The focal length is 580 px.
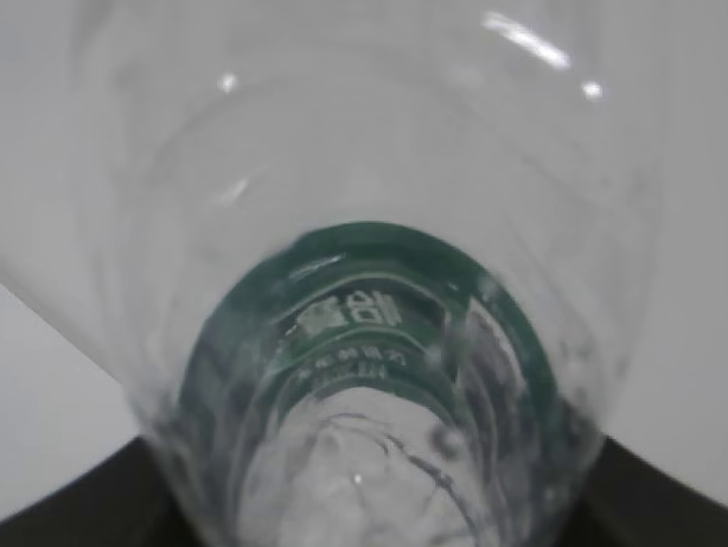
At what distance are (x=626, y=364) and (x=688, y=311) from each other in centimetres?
5.7

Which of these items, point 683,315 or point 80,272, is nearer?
point 683,315

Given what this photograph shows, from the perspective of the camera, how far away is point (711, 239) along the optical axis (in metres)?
0.404

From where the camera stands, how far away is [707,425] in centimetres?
42.5

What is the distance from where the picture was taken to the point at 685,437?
430 millimetres

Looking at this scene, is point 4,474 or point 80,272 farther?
point 80,272

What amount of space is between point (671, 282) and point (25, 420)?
46.5 cm

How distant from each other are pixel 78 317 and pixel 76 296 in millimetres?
19

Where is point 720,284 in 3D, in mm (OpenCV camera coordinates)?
(249, 7, 409)

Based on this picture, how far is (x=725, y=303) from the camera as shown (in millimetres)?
410

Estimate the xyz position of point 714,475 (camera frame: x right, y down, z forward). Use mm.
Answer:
(255, 146, 430)

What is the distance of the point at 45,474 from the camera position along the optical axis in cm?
38.9

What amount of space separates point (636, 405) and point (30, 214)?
1.688ft

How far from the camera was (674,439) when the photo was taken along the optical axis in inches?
17.02

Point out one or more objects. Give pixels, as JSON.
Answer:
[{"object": "bottle", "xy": [365, 330]}]

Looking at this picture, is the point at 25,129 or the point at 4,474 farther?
the point at 25,129

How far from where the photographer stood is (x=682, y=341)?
1.376 ft

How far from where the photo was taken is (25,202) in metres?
0.503
